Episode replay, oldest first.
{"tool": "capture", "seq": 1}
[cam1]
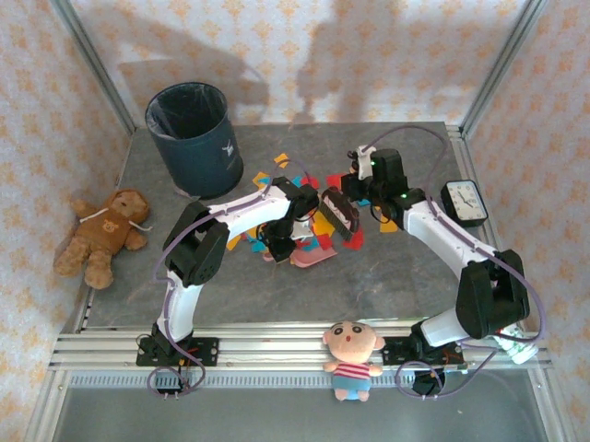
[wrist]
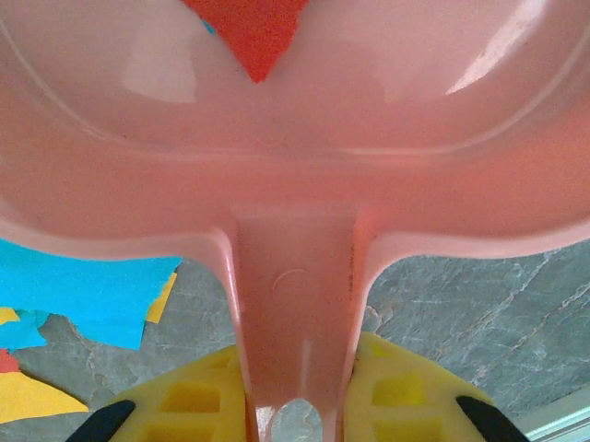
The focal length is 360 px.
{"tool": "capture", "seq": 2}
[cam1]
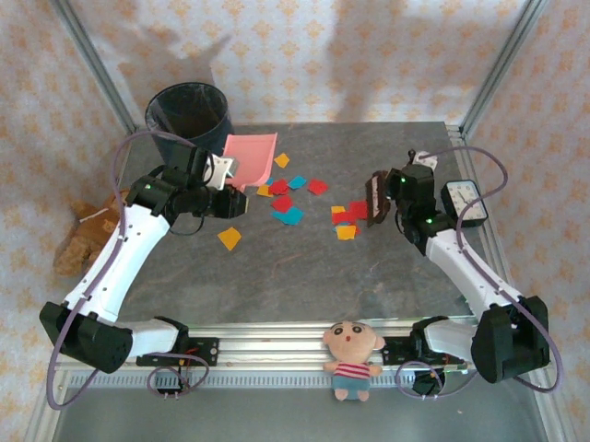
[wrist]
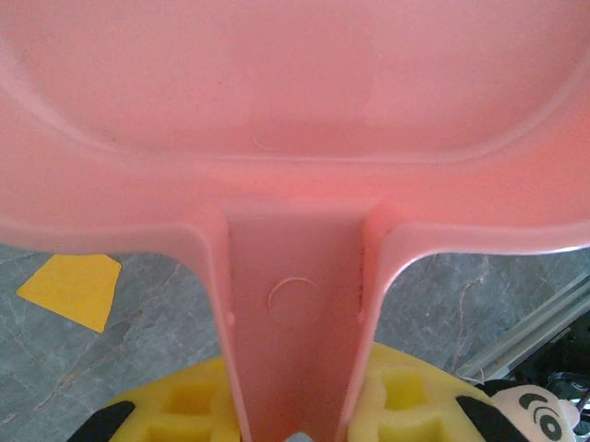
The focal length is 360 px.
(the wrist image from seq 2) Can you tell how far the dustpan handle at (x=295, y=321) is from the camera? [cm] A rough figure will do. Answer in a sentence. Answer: The range from the camera to the dustpan handle at (x=295, y=321) is 7 cm.
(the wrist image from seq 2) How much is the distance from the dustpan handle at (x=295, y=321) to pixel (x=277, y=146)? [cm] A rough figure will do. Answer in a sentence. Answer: As the crow flies, the dustpan handle at (x=295, y=321) to pixel (x=277, y=146) is 3 cm.
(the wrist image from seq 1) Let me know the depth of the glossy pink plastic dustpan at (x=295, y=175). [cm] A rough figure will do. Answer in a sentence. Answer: The camera depth at the glossy pink plastic dustpan at (x=295, y=175) is 8 cm.
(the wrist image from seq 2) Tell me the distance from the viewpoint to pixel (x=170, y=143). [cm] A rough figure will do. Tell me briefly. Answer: The distance between the lens and pixel (x=170, y=143) is 7 cm.
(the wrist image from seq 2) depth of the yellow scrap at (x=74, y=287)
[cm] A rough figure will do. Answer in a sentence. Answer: The z-distance from the camera to the yellow scrap at (x=74, y=287) is 28 cm.
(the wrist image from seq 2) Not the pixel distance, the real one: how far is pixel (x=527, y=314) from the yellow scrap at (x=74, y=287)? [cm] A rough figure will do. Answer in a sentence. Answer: As the crow flies, pixel (x=527, y=314) to the yellow scrap at (x=74, y=287) is 53 cm.
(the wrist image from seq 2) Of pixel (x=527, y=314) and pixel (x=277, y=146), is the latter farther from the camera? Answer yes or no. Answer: no
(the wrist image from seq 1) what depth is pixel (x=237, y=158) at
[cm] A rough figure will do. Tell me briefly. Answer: The range from the camera to pixel (x=237, y=158) is 9 cm.
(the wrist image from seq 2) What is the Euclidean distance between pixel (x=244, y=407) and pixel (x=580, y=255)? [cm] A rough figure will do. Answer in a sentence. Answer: Measured point to point, pixel (x=244, y=407) and pixel (x=580, y=255) are 64 cm apart.
